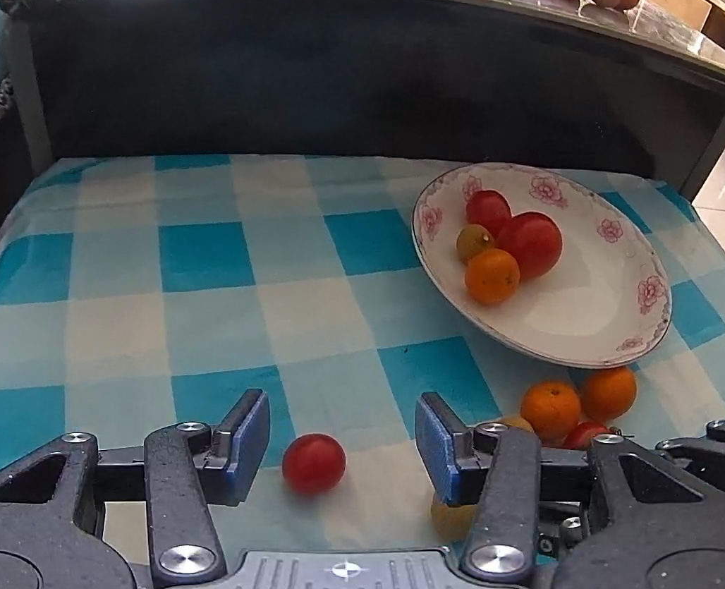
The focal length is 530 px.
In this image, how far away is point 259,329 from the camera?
0.920 ft

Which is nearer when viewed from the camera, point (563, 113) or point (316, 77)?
point (316, 77)

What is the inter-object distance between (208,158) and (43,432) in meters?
0.23

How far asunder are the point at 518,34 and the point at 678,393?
0.27 meters

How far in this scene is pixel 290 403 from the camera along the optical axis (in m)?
0.26

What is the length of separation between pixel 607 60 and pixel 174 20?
317mm

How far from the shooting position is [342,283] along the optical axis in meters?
0.32

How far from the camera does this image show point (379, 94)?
356 millimetres

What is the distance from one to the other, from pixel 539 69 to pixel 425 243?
0.17m

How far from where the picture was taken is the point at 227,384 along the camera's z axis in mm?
254

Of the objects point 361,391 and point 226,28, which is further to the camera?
point 226,28

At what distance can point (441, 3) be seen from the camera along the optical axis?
0.964 feet

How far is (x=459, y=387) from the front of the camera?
0.28m

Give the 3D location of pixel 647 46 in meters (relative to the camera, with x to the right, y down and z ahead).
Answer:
(0.221, -0.189, 0.330)

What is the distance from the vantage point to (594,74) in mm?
363

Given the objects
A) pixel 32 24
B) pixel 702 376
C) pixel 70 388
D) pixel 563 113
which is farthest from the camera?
pixel 563 113

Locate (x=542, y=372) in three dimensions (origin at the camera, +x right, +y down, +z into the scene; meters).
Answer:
(0.106, 0.046, 0.296)

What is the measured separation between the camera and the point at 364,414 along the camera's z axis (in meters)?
0.26

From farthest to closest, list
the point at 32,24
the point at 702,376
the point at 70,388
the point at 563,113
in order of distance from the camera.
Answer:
the point at 563,113, the point at 702,376, the point at 32,24, the point at 70,388

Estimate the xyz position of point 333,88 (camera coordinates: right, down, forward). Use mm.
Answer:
(-20, -142, 346)

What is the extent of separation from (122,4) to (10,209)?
7.18 inches

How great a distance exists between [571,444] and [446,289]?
0.367 ft

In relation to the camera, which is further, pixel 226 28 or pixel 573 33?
pixel 573 33
